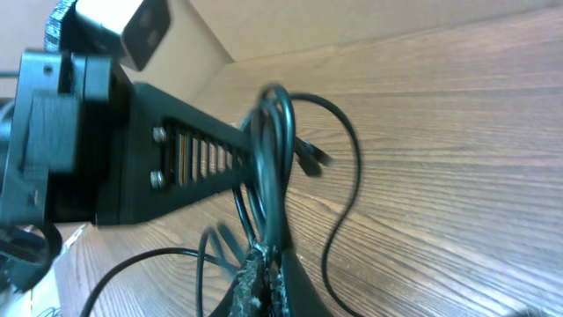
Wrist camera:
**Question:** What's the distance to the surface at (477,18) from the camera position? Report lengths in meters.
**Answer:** About 0.455 meters.

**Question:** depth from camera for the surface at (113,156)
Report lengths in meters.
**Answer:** About 0.120 meters.

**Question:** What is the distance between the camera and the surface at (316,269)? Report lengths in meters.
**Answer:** About 0.342 meters.

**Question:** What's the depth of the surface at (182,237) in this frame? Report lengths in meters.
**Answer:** About 0.530 meters.

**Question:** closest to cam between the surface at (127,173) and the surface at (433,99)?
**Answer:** The surface at (127,173).

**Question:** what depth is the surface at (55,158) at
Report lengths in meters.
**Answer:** About 0.094 meters.

